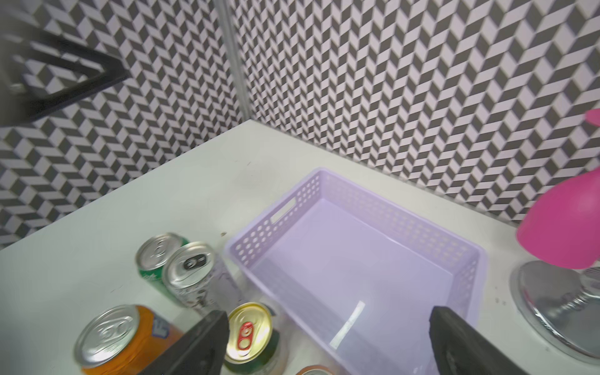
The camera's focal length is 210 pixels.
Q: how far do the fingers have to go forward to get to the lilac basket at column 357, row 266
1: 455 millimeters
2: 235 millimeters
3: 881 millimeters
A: 2
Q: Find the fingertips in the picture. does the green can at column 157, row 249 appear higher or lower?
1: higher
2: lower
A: 1
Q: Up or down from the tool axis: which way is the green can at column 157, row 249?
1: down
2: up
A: 1
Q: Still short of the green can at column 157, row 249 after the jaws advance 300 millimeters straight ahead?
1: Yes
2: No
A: 2
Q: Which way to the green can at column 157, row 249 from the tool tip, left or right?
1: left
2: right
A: 1
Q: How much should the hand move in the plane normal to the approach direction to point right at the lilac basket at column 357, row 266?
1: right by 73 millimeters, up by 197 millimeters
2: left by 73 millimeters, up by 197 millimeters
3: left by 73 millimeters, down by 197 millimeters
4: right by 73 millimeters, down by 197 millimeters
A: 4
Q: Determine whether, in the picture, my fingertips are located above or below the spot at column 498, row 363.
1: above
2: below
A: 1
